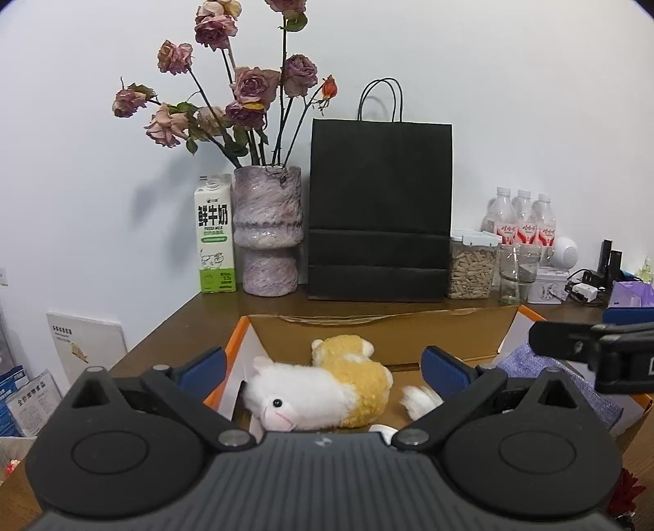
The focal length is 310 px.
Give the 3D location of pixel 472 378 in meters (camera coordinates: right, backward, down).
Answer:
(0.053, -0.096, 0.038)

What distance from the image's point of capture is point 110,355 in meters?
0.776

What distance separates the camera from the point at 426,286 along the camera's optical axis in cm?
53.8

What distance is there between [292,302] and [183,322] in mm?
199

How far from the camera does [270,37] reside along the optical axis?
0.528 m

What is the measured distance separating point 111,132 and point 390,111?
2.316ft

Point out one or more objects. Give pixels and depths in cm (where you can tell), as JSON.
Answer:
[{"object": "glass", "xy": [517, 273]}, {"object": "milk carton", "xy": [216, 237], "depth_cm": 56.1}, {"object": "black paper bag", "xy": [380, 212], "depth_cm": 51.7}, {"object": "open cardboard box", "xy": [380, 327], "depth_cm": 31.9}]

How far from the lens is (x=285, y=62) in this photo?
38.3 cm

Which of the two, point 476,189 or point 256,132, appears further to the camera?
point 476,189

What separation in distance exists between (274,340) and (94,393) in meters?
0.246

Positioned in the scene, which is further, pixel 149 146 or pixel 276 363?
pixel 149 146

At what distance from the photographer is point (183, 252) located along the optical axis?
677 millimetres

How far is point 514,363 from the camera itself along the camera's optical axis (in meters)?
0.226

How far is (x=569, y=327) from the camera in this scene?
11.0 centimetres

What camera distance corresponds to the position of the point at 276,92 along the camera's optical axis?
0.443m

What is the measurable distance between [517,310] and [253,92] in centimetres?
47.0

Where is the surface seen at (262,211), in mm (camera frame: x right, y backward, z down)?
(-107, -515, -107)

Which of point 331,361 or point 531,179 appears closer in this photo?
point 331,361
